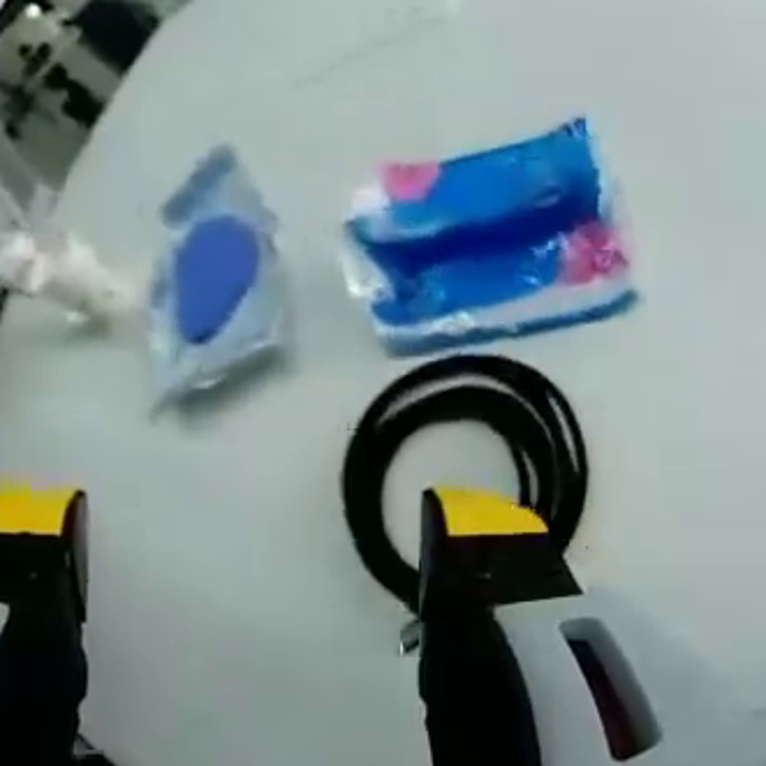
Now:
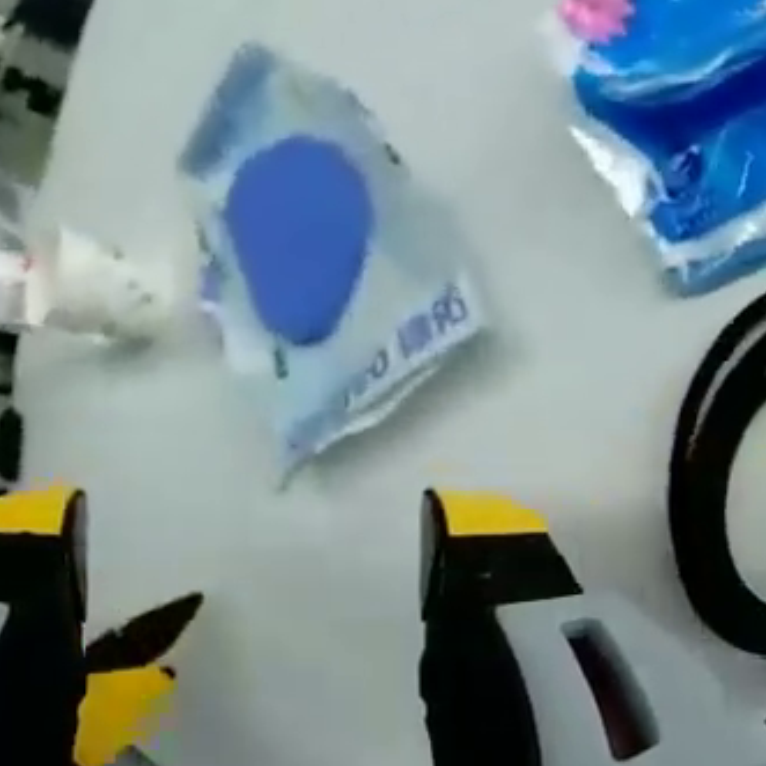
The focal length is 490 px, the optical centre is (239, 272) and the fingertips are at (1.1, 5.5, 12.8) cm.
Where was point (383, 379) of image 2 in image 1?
[219, 363]
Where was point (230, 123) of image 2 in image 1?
[195, 199]
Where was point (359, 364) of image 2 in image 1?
[214, 356]
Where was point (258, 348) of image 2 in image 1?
[169, 341]
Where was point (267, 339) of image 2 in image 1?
[176, 338]
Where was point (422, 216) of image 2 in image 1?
[272, 282]
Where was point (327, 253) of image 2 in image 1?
[223, 292]
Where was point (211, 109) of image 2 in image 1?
[187, 186]
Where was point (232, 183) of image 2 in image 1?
[187, 234]
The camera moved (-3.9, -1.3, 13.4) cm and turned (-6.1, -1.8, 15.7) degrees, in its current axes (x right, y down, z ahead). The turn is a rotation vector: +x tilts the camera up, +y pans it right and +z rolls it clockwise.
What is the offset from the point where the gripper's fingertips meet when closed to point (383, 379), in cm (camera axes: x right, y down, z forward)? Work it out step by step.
In image 1: (219, 363)
Lens distortion: small
Corrected for the turn = (219, 363) rotated by (6.1, 1.8, -15.7) degrees = (252, 310)
Disparity in x = 252 - 383 = -131 px
Pixels from centre = 252 - 239 = 13 px
Depth = (focal length * move right - pixels from centre * move ahead) / disparity = (490 * (-3.9) - 13 * 13.4) / (-131) = (-1911 - 174.2) / (-131) = -2085.2 / (-131) = 15.9 cm
Right of the camera ~ 4.9 cm
Down from the camera ~ 3.6 cm
From the fingertips = (right, down, depth) - fingertips = (4.9, 3.6, 15.9) - (1.1, 5.5, 12.8) = (3.8, -1.9, 3.1) cm
Between the fingers? no
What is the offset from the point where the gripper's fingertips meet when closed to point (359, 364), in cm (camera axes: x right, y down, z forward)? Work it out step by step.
In image 1: (214, 356)
Lens distortion: small
Corrected for the turn = (214, 356) rotated by (6.1, 1.8, -15.7) degrees = (246, 305)
Disparity in x = 246 - 359 = -113 px
Pixels from centre = 246 - 239 = 7 px
Depth = (focal length * move right - pixels from centre * move ahead) / disparity = (490 * (-3.9) - 7 * 13.4) / (-113) = (-1911 - 93.8) / (-113) = -2004.8 / (-113) = 17.7 cm
Right of the camera ~ 4.5 cm
Down from the camera ~ 3.4 cm
From the fingertips = (right, down, depth) - fingertips = (4.5, 3.4, 17.7) - (1.1, 5.5, 12.8) = (3.4, -2.1, 4.9) cm
Between the fingers? no
